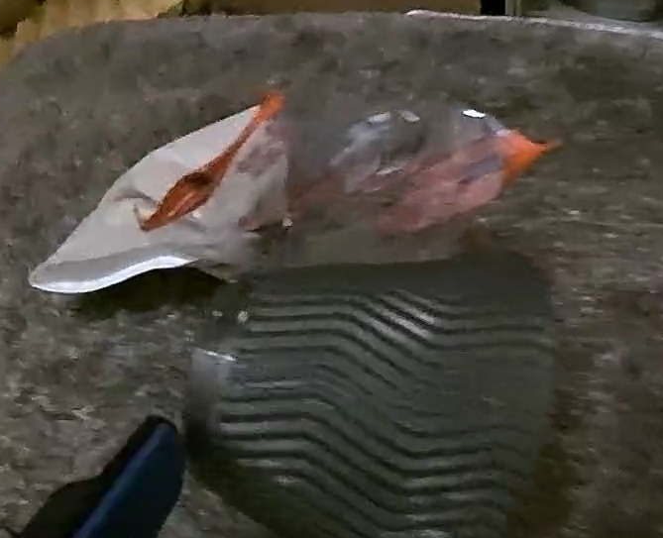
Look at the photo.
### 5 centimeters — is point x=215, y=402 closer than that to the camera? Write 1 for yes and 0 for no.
0

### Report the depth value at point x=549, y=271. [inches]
7.6

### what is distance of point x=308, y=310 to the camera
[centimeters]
12.8

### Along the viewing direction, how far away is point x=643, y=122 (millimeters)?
246

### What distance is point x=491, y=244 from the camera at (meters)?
0.207

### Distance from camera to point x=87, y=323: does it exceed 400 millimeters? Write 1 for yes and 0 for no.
0

